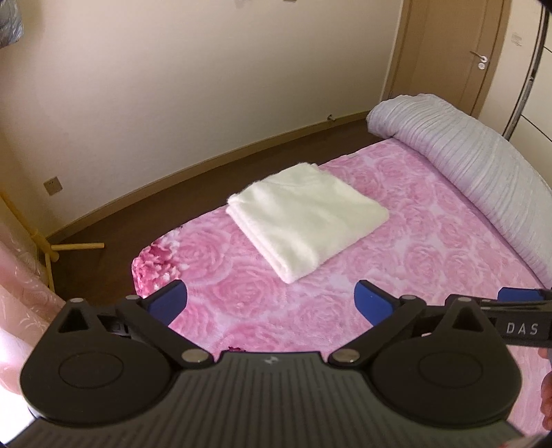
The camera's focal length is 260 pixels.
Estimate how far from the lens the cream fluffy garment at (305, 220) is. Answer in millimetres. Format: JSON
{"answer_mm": 511}
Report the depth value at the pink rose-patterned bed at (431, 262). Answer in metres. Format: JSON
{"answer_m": 0.553}
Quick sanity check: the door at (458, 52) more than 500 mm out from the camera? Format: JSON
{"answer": true}
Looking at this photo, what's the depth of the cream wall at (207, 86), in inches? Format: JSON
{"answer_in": 43.2}
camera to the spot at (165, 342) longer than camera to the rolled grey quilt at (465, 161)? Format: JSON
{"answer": false}
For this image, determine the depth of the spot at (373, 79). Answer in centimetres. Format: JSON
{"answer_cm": 171.6}
